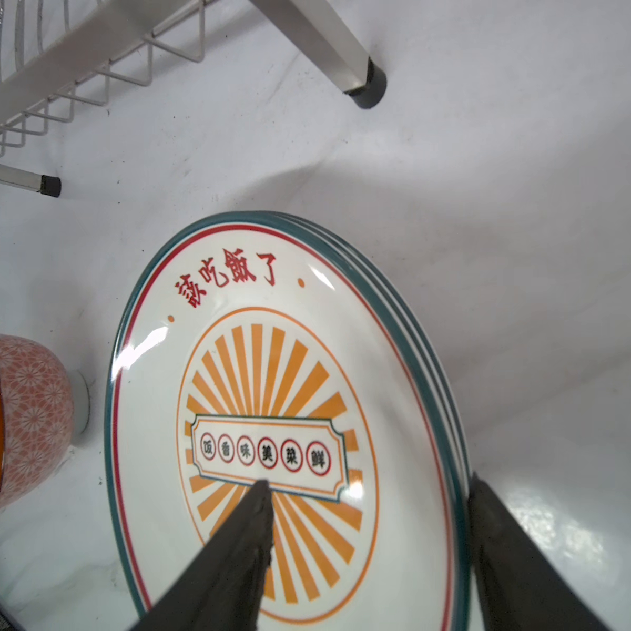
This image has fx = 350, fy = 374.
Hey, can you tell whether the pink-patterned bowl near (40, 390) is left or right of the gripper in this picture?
left
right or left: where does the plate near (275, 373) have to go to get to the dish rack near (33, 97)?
left
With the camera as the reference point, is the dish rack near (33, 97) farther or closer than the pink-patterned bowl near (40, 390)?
closer
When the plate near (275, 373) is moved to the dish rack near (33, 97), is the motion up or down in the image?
up
